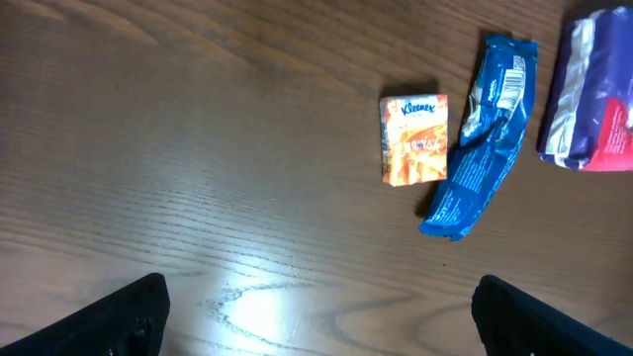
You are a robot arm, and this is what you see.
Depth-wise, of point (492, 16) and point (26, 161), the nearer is point (26, 161).
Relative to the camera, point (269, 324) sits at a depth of 31 centimetres.
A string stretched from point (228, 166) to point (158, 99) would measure 7 centimetres.
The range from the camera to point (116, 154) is 25 centimetres.
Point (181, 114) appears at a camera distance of 25 centimetres.
